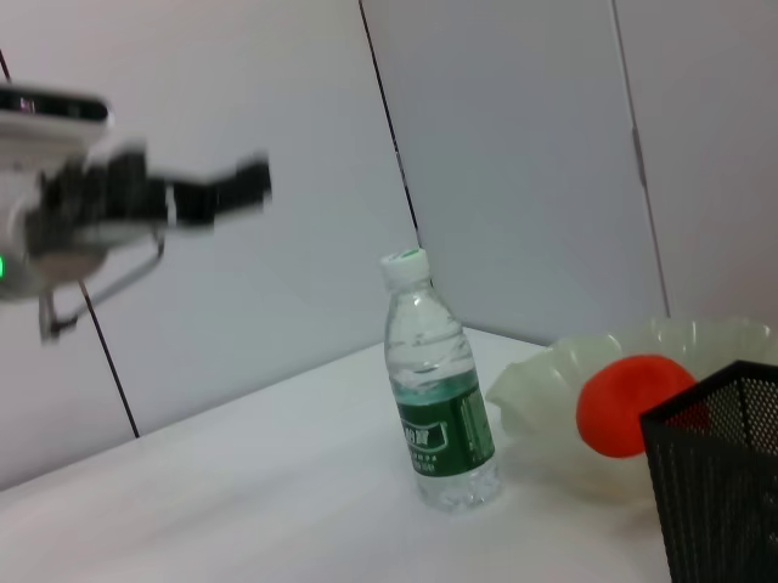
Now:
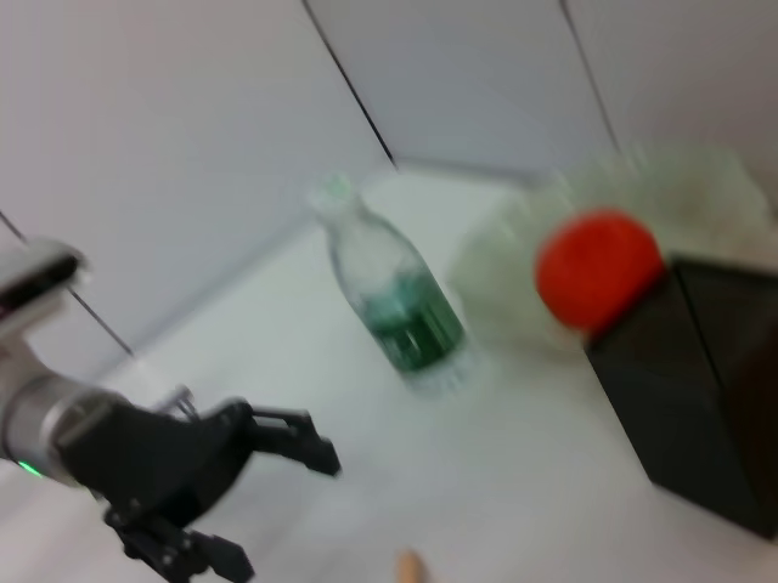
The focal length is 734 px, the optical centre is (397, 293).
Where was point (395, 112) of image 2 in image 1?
[457, 268]
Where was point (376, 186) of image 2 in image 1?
hidden
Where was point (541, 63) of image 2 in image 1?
[613, 231]
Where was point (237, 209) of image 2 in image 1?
[284, 317]
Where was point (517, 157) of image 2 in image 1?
[567, 325]
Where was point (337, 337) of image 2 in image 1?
[352, 442]
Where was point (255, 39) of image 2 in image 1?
[350, 174]
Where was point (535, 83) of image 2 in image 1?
[603, 250]
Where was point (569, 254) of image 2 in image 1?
[616, 386]
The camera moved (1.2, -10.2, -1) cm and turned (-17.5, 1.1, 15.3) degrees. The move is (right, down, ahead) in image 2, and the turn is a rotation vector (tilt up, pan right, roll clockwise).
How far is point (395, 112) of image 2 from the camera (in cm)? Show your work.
In image 1: (457, 268)
Lens distortion: small
With the camera's turn undone = (457, 268) rotated by (17.5, -1.1, -15.3) degrees = (406, 22)
Parallax in y = 22 − 112 = -90 px
Pixels from centre = 22 − 293 = -271 px
Depth = (focal length × move down − pixels from centre × move ahead) ÷ parallax = (734 × (-10.2) − (-271) × (-1)) ÷ (-90) = (-7486.8 − 271) ÷ (-90) = -7757.8 ÷ (-90) = 86.2 cm
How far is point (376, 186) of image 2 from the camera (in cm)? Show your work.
In image 1: hidden, so can't triangulate
Depth ≈ 95.0 cm
